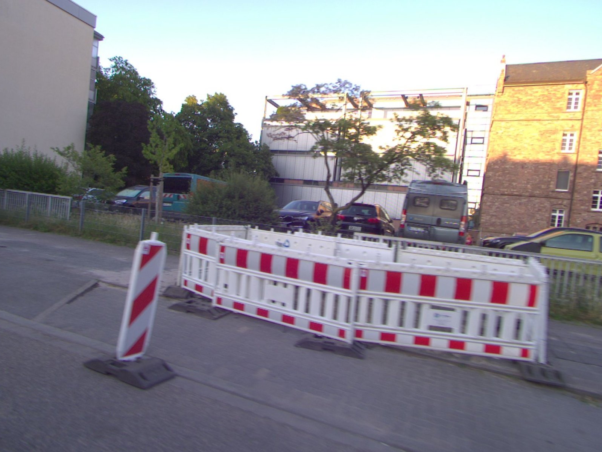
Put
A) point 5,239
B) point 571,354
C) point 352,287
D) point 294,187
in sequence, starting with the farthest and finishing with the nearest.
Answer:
point 294,187 → point 5,239 → point 571,354 → point 352,287

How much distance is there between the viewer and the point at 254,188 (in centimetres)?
1210

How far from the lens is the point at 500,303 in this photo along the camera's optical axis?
14.1 ft

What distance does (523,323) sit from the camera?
6.20 metres

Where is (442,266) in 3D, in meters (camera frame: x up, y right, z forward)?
(-0.70, 2.52, 6.68)

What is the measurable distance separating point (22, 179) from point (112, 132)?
57.8ft

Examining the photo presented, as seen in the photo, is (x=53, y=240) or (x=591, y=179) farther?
(x=591, y=179)

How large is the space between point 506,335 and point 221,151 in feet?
129

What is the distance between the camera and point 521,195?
39.9 meters

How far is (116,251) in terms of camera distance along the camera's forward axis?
1008 centimetres

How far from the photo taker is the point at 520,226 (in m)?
39.9

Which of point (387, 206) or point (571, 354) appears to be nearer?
point (571, 354)

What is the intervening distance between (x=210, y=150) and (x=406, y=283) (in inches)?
1678

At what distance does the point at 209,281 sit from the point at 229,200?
5424 mm

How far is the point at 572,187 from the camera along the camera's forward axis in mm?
38218

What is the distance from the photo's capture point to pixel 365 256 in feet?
23.3

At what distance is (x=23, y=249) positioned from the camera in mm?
8846

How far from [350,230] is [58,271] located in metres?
9.45

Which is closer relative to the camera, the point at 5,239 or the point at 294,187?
the point at 5,239

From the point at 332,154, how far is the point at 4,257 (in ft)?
23.8

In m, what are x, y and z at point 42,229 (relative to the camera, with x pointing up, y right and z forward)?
(-0.10, -8.70, 12.25)

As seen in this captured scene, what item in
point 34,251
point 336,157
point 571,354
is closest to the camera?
point 571,354

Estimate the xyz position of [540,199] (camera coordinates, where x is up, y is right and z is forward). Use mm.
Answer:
(2628, 24822, 39237)
